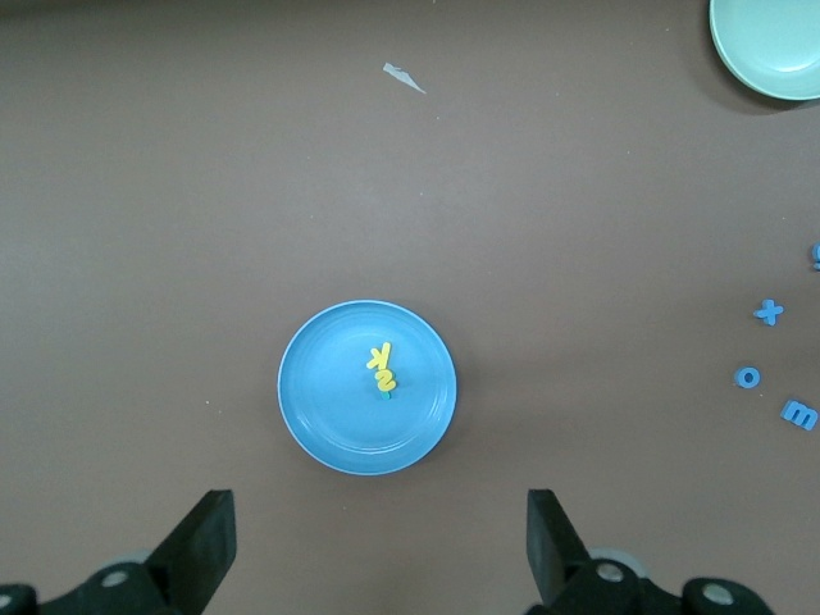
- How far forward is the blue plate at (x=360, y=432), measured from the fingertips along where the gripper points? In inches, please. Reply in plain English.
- The along-axis distance from the fingertips to the blue plate at (x=360, y=432) works out to 16 inches.
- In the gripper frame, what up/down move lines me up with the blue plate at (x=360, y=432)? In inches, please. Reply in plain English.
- The up/down move of the end effector in its own frame that lines it up with the blue plate at (x=360, y=432) is 4 inches down.
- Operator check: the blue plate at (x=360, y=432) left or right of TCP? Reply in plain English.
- In this image, the blue plate at (x=360, y=432) sits on the gripper's left.
